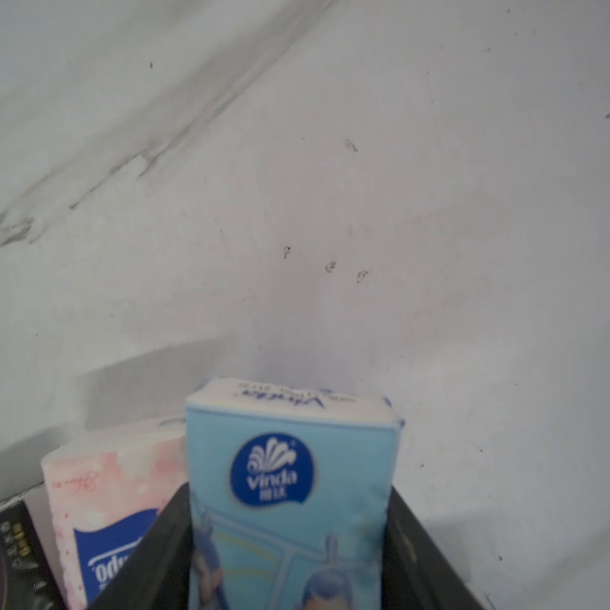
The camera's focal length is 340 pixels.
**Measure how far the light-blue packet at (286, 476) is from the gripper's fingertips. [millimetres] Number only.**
29

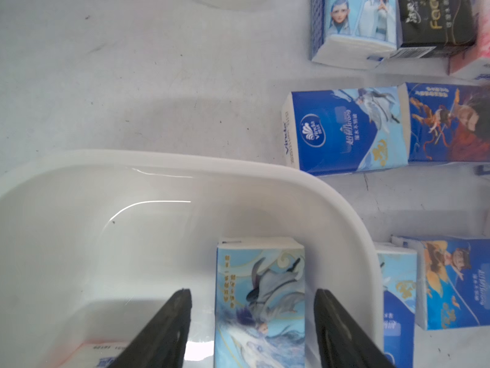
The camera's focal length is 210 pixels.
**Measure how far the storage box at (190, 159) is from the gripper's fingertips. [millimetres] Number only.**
66

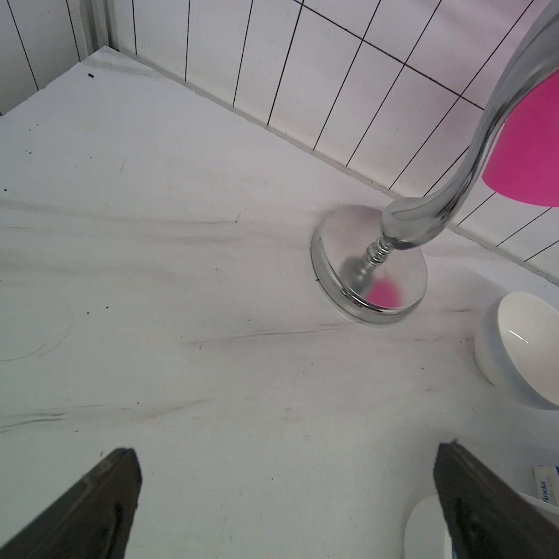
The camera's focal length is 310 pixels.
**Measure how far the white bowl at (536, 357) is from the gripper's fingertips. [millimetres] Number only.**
416

